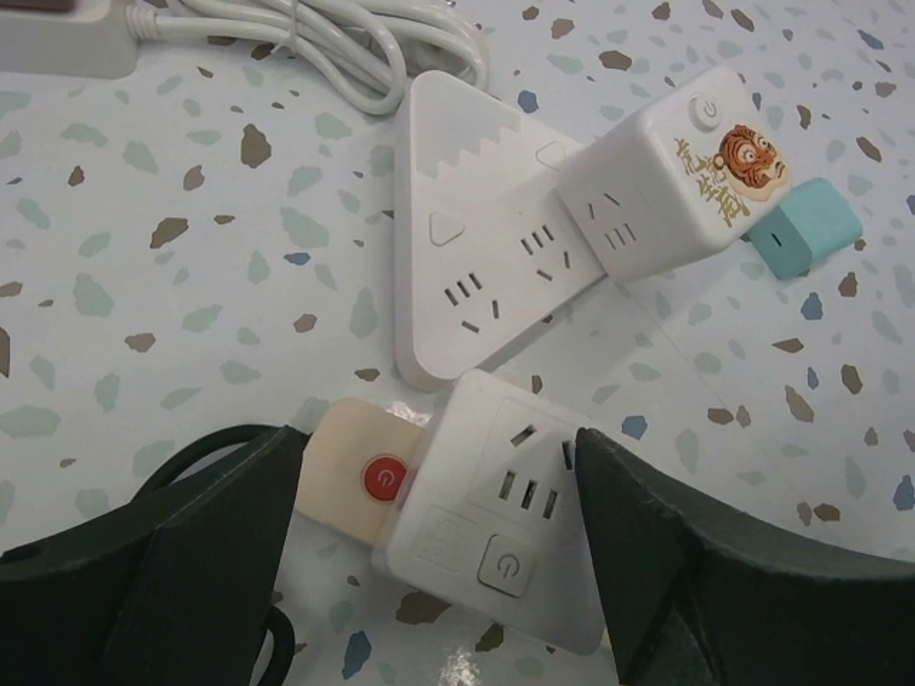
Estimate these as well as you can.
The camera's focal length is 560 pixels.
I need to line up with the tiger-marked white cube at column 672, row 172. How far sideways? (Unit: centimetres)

About 7.8 centimetres right.

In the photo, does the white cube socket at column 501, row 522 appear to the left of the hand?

no

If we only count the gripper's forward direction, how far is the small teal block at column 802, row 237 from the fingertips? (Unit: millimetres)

147 millimetres or so.

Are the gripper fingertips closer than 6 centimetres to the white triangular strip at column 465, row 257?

no

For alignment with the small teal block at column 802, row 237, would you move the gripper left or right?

Should be right.

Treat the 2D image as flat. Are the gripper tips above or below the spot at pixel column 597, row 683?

The gripper tips appear above the spot at pixel column 597, row 683 in the 2D image.

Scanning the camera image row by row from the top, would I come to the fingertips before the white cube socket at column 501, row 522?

Yes.

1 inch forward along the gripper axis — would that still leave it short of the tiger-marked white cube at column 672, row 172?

yes

